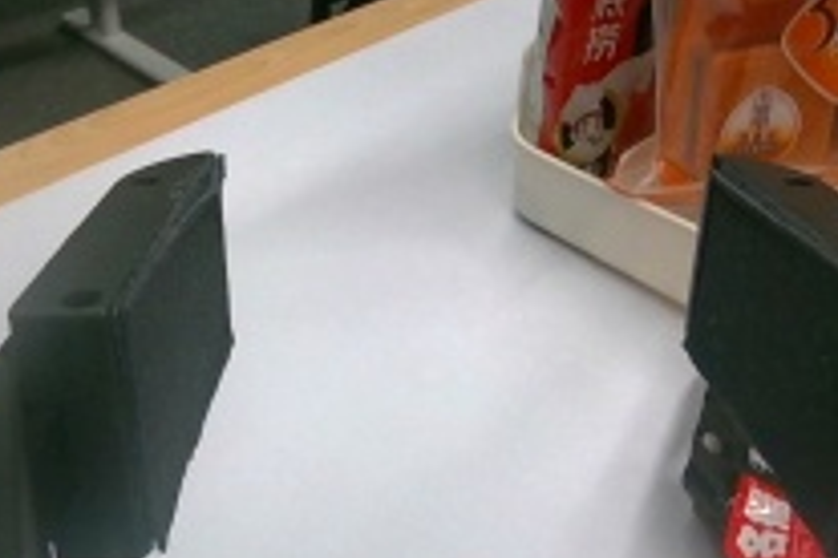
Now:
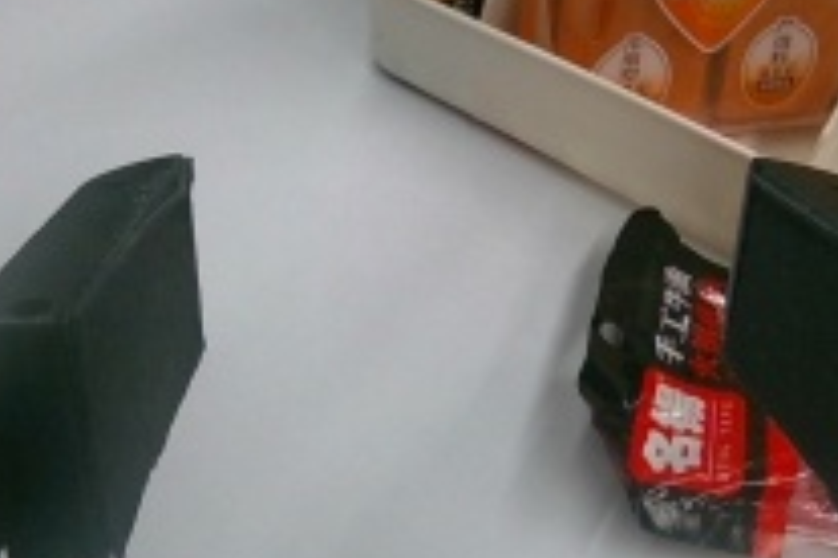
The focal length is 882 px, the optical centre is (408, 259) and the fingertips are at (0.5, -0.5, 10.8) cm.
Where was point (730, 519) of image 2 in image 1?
out of view
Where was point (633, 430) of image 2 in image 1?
[728, 523]
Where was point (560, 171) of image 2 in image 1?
[672, 308]
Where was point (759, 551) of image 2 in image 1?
out of view
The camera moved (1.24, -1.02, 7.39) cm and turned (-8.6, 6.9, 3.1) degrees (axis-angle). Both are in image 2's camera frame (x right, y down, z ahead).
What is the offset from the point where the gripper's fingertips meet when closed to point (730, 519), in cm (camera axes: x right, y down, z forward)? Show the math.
Same point in image 1: out of view, so can't triangulate
Depth ≈ 24.1 cm
Right of the camera = (x - centre x) × depth / focal length = (730 - 408) × 24.1 / 882 = 8.8 cm
Down from the camera = (y - centre y) × depth / focal length = (519 - 259) × 24.1 / 882 = 7.1 cm
From the fingertips = (right, down, depth) - fingertips = (8.8, 7.1, 24.1) - (0.5, -0.5, 10.8) = (8.3, 7.6, 13.3) cm
Between the fingers? no
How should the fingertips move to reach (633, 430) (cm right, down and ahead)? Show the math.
Same point in image 1: (728, 523)
Lens distortion: small
With the camera's turn undone = (728, 523) rotated by (8.6, -6.9, -3.1) degrees = (614, 364)
Shift in y = 364 - 430 = -66 px
Pixels from centre = 364 - 259 = 105 px
Depth = (focal length × move down - pixels from centre × move ahead) / shift = (882 × (-1.02) - 105 × 7.39) / (-66) = (-899.64 - 775.95) / (-66) = -1675.59 / (-66) = 25.4 cm
Right of the camera = (x - centre x) × depth / focal length = (633 - 408) × 25.4 / 882 = 6.5 cm
Down from the camera = (y - centre y) × depth / focal length = (430 - 259) × 25.4 / 882 = 4.9 cm
From the fingertips = (right, down, depth) - fingertips = (6.5, 4.9, 25.4) - (0.5, -0.5, 10.8) = (6.0, 5.4, 14.6) cm
Between the fingers? no
